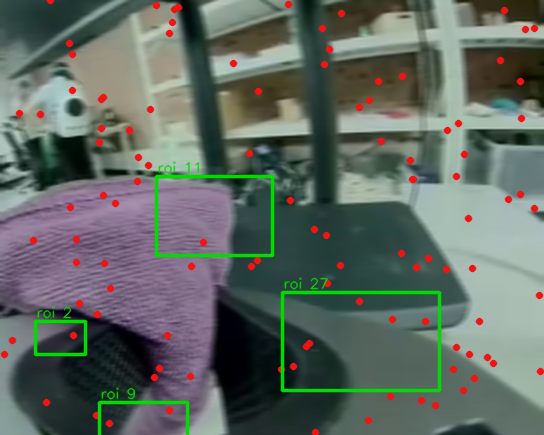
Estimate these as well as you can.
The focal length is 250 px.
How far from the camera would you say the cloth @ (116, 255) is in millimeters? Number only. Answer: 55
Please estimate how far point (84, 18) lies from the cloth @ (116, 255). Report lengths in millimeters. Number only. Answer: 417
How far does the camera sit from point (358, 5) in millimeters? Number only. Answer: 1440
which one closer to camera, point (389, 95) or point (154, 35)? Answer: point (154, 35)
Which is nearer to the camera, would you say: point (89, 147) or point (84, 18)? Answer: point (84, 18)
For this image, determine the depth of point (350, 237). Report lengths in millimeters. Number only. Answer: 356
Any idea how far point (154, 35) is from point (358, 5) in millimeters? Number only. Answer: 1544
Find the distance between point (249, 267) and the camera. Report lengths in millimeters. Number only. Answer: 322
